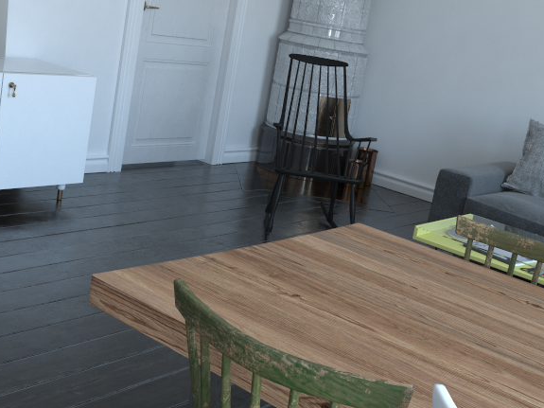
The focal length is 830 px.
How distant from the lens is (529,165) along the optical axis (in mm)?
5251

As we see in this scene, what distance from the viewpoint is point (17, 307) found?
3.23 m

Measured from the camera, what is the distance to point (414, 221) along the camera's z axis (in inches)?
227

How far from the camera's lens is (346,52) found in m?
6.25

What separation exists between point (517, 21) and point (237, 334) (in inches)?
204

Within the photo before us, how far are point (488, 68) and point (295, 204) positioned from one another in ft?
5.92

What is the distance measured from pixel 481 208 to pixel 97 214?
2.23 meters

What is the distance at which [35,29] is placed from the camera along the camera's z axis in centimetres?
485

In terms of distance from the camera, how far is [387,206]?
19.8ft

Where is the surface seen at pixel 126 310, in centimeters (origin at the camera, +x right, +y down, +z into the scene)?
(-28, 21, 163)

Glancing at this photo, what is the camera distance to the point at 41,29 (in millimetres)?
4882

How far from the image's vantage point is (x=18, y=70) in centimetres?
868

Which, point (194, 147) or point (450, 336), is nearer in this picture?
point (450, 336)

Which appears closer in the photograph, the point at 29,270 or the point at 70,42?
the point at 29,270

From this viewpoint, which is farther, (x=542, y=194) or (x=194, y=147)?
(x=194, y=147)

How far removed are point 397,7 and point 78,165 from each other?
3068 mm

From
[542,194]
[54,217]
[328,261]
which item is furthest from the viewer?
[542,194]

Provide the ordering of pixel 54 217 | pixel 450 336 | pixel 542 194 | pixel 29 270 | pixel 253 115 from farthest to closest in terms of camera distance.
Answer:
pixel 253 115
pixel 542 194
pixel 54 217
pixel 29 270
pixel 450 336

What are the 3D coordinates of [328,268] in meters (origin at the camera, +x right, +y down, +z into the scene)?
(0.14, 0.15, 2.02)

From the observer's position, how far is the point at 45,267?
12.1 feet

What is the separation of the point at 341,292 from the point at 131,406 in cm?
108

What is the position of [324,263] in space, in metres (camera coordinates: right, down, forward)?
(0.13, 0.14, 2.05)

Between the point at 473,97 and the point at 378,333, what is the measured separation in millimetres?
4805
